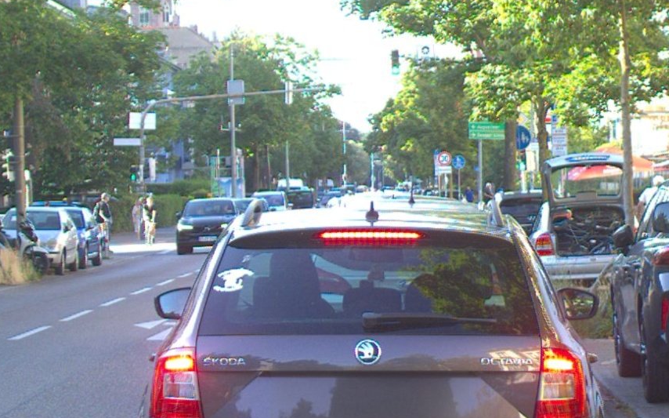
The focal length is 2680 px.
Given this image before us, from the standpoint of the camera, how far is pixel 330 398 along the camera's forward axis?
9.18 metres

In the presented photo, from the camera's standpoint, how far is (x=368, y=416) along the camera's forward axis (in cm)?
906

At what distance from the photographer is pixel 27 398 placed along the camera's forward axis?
20.2 m

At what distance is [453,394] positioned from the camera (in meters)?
9.14

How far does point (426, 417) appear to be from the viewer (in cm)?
918

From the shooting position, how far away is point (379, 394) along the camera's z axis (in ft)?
30.0

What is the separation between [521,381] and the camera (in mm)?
9162
